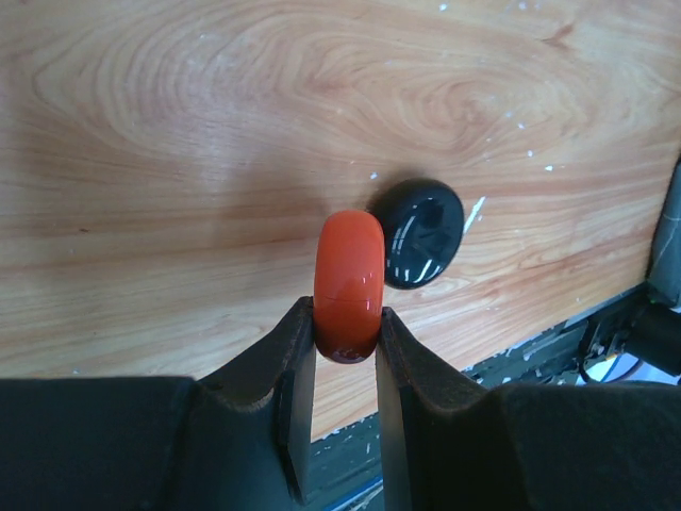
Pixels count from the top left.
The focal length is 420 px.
Operator: Given 8 cm, is the surface at (332,340) nearer the camera than that? (Y/N)
Robot: N
Operator: How far does the camera sit from the surface at (206,113)? [centimetres] Digits only.
Robot: 12.0
Operator: What's nearer the camera in this picture, the surface at (272,112) or the surface at (313,438)?
Robot: surface at (272,112)
Operator: For this image, determine the depth of the surface at (306,176). [centimetres] Digits only.
Robot: 14.8
Operator: Check whether the distance from the camera to the surface at (165,103) exceeds 6 cm. (Y/N)
Robot: Y
Operator: What's the camera's distance to the surface at (517,194)? [centimetres] Digits only.
Robot: 23.4
Operator: So how far is the surface at (517,194) from the surface at (306,176)? [centimetres] Digits only.
Robot: 14.0
